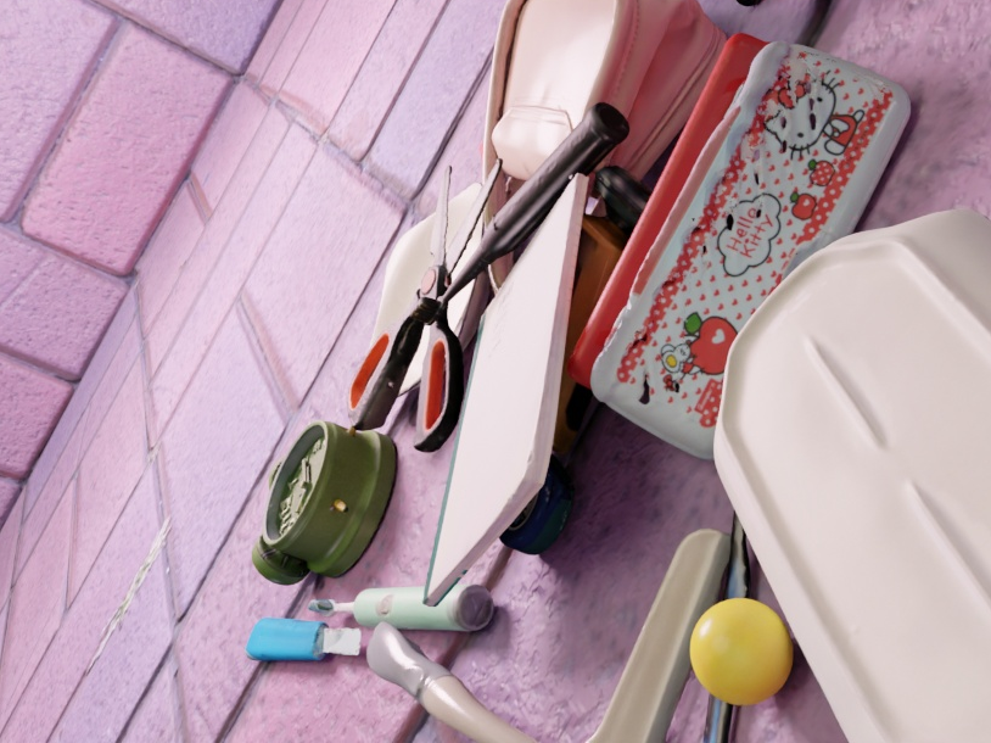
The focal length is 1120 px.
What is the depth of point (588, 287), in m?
0.62
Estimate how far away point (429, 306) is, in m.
0.77
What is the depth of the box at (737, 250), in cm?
56.7
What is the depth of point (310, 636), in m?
0.81
